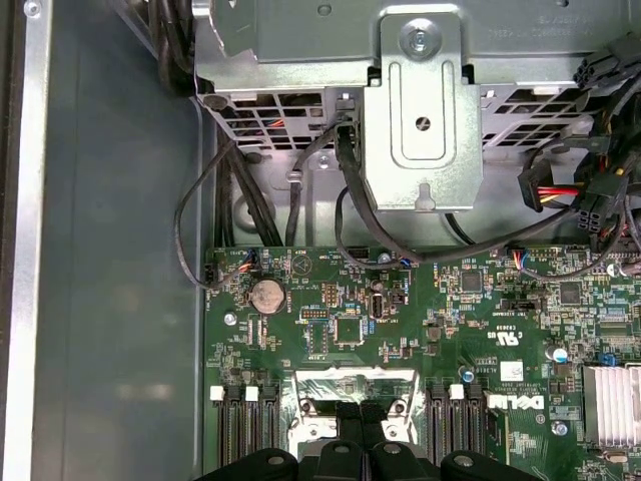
Give me the depth of point (483, 430). Roughly is fine.
Point (483, 430) sits about 9 inches away.
Give me the depth of point (205, 104). Roughly is fine.
Point (205, 104) sits about 7 inches away.
Give me the depth of point (156, 386). Roughly is fine.
Point (156, 386) sits about 7 inches away.
Give me the depth of point (505, 382). Roughly is fine.
Point (505, 382) sits about 9 inches away.
Give me the depth of point (152, 336). Roughly is fine.
Point (152, 336) sits about 7 inches away.
Give me the depth of point (614, 28). Roughly is fine.
Point (614, 28) sits about 6 inches away.
